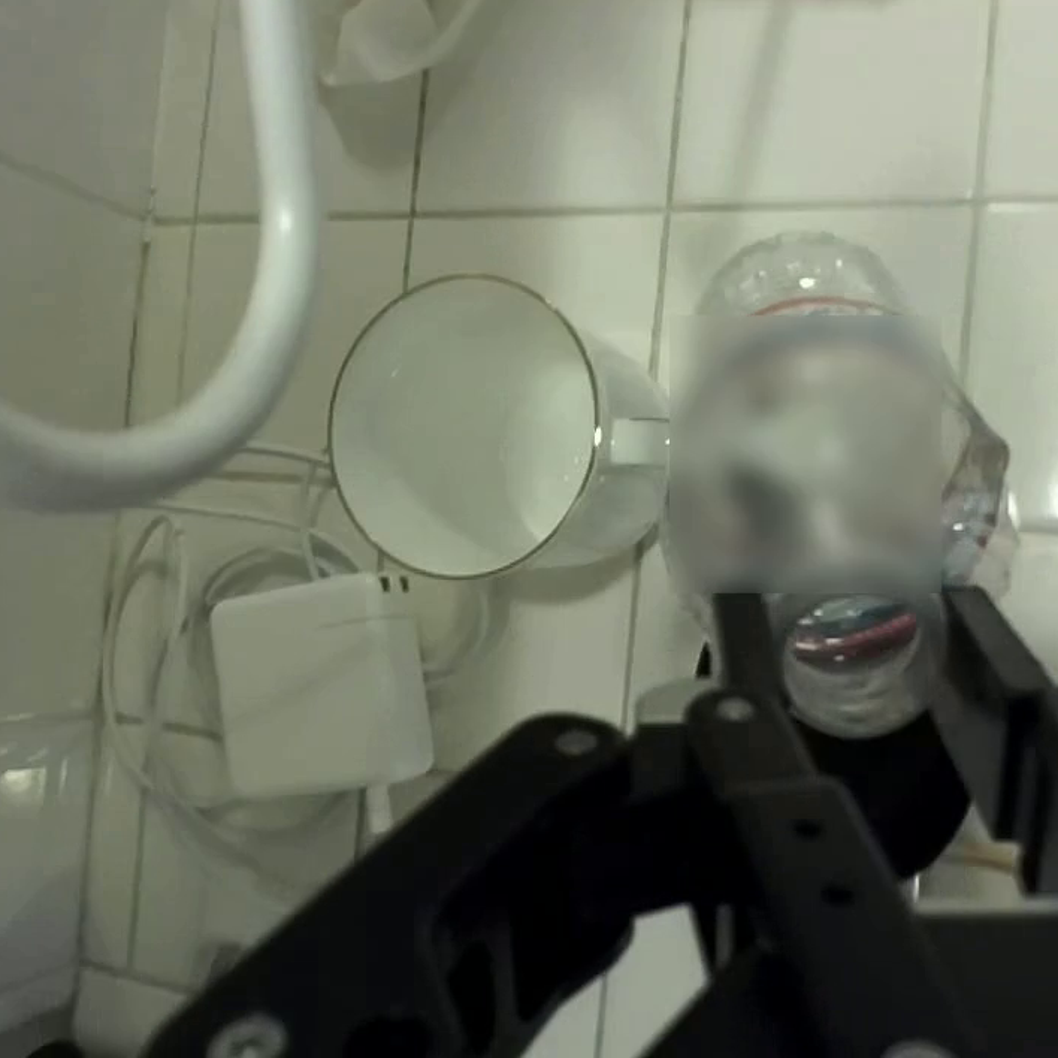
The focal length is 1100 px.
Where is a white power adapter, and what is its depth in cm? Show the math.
Position in the image: (317, 644)
Opposite edges: (309, 582), (334, 790)
Size in pixels = sqrt((334 - 309)^2 + (790 - 582)^2) = 209 px
Physical size: about 7.5 cm
Distance = focal length * physical size / size in pixels = 1100 * 7.5 / 209 = 39.5 cm
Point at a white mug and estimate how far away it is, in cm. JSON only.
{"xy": [496, 420], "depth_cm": 38.4}
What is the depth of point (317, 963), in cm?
8.7
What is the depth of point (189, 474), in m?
0.101
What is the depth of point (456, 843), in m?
0.102
